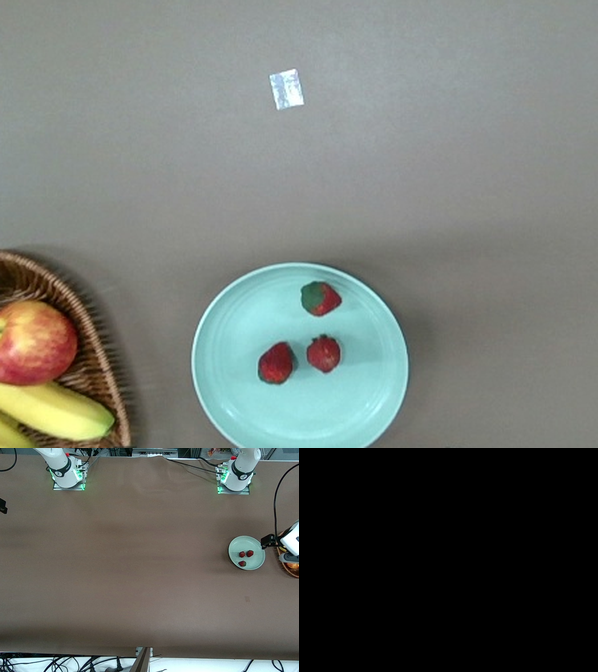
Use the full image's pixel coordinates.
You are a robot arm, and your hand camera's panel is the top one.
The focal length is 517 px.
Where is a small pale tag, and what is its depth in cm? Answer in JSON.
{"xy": [286, 89], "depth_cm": 44.3}
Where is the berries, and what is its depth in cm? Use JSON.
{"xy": [278, 363], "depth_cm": 46.5}
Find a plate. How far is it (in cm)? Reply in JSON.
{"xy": [296, 426], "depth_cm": 50.3}
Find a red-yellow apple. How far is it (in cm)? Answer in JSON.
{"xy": [27, 342], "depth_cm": 42.5}
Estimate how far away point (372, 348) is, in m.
0.483
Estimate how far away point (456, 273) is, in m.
0.472
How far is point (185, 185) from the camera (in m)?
0.463
